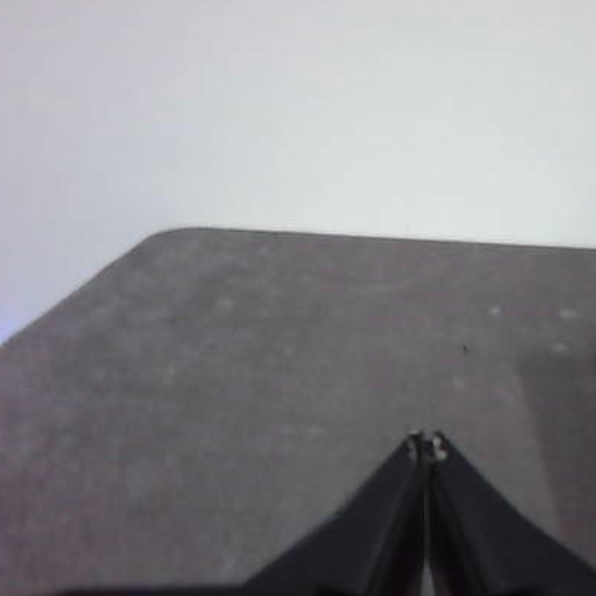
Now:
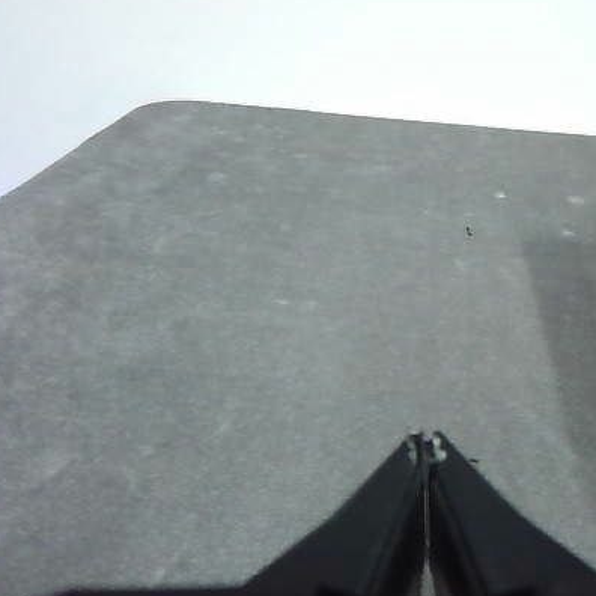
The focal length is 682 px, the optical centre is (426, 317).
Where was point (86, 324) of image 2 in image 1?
[98, 460]
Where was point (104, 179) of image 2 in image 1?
[117, 310]
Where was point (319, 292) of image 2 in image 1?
[322, 418]
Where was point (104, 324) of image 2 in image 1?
[115, 459]
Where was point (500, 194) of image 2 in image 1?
[495, 310]
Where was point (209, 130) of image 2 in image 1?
[218, 255]
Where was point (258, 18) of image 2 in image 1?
[264, 153]
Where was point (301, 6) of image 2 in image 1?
[304, 141]
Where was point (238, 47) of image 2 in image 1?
[245, 178]
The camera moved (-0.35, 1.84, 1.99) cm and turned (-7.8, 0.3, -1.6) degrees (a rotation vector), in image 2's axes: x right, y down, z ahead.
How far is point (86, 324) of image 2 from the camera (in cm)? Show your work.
Match in image 1: (98, 460)
Lens distortion: small
Without the rotation = (98, 460) rotated by (7.8, -0.3, 1.6) degrees = (97, 356)
Disparity in y = 356 - 324 = 32 px
Pixels from centre = 356 - 317 = 39 px
Depth = (focal length * move down - pixels from centre * move ahead) / disparity = (682 * 1.84 - 39 * 1.99) / 32 = (1254.88 - 77.61) / 32 = 1177.27 / 32 = 36.8 cm
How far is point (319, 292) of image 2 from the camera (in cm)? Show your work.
Match in image 1: (322, 418)
Lens distortion: small
Without the rotation = (322, 418) rotated by (7.8, -0.3, 1.6) degrees = (318, 322)
Disparity in y = 322 - 292 = 30 px
Pixels from centre = 322 - 317 = 5 px
Depth = (focal length * move down - pixels from centre * move ahead) / disparity = (682 * 1.84 - 5 * 1.99) / 30 = (1254.88 - 9.95) / 30 = 1244.93 / 30 = 41.5 cm
